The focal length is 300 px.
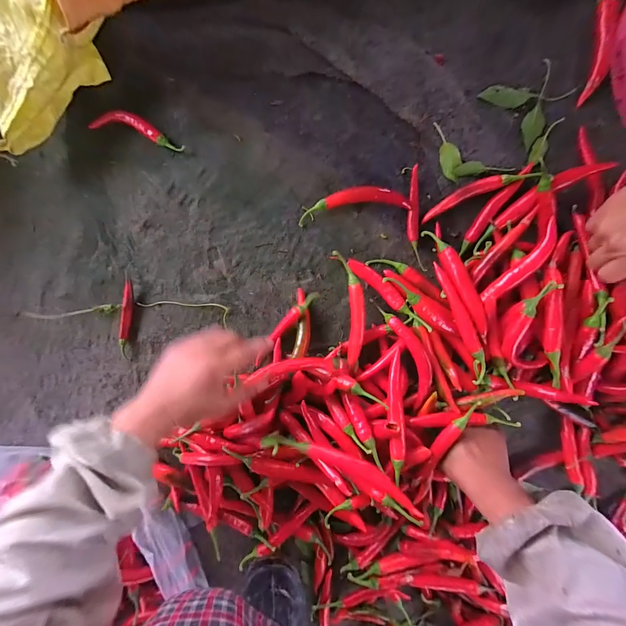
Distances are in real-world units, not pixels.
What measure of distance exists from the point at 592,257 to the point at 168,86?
0.597 m

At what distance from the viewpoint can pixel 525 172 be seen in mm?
372

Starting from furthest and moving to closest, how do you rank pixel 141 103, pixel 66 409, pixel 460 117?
pixel 66 409, pixel 141 103, pixel 460 117

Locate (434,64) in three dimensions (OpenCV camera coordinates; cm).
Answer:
(15.6, -32.0, 38.1)

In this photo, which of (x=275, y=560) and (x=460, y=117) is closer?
(x=460, y=117)

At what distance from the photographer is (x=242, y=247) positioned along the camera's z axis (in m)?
0.448

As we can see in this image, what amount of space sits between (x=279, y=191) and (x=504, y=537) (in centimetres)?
48.6

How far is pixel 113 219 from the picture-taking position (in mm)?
453

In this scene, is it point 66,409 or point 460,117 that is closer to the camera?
point 460,117

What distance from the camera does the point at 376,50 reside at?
0.381 metres

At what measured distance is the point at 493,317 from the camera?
37.7cm

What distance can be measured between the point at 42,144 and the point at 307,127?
387 mm

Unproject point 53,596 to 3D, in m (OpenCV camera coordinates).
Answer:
(-0.206, 0.225, 0.235)

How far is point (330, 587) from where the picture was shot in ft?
1.567

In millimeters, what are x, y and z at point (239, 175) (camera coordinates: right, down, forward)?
(-105, -197, 425)

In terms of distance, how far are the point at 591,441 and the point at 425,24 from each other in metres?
0.628

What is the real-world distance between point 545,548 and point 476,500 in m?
0.071

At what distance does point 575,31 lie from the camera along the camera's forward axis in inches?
15.15

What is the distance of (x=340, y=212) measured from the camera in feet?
1.395

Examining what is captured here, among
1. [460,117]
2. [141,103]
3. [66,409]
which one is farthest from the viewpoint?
[66,409]

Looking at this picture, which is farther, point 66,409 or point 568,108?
point 66,409

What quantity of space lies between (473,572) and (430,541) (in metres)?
0.102

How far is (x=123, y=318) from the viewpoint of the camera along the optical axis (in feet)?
1.500
